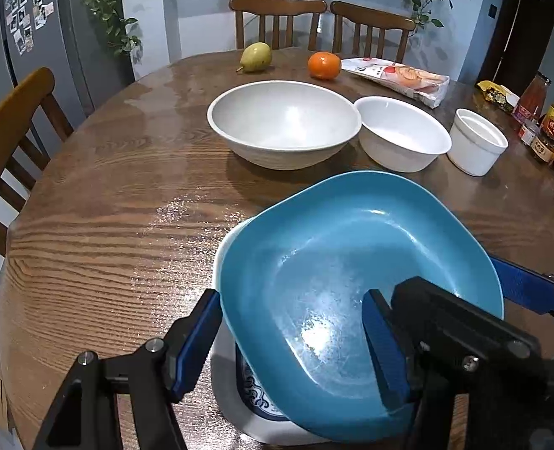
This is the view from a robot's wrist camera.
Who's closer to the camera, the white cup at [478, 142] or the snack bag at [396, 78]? The white cup.
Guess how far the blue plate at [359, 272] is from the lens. ~4.9 inches.
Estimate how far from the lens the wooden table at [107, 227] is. ~7.9 inches.
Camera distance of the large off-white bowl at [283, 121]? ~10.5 inches.
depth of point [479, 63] ~78.2 inches.
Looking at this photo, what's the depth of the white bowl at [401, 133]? ~10.9 inches.
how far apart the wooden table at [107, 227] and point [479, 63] ~150.6 inches.
